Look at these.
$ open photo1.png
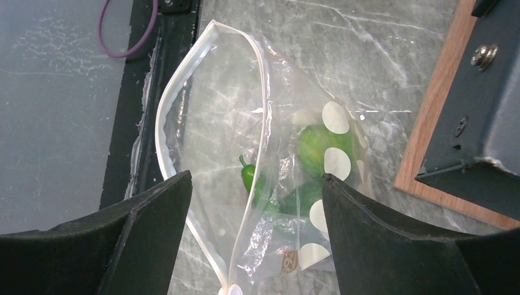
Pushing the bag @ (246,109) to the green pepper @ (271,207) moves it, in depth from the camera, closer
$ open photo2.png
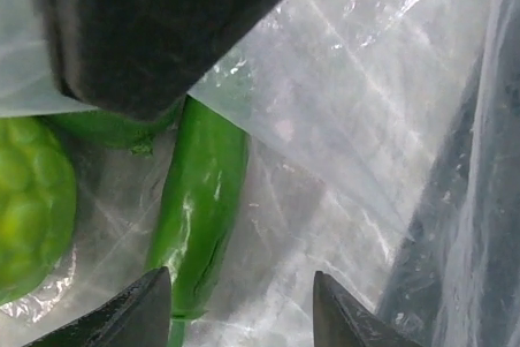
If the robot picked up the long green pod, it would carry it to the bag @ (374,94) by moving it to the right in the frame.
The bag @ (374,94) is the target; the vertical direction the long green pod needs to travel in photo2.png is up.
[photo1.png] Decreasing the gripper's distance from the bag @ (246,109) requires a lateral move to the left.
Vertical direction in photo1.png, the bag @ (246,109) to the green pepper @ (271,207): down.
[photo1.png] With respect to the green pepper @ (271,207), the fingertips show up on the left side of the frame.
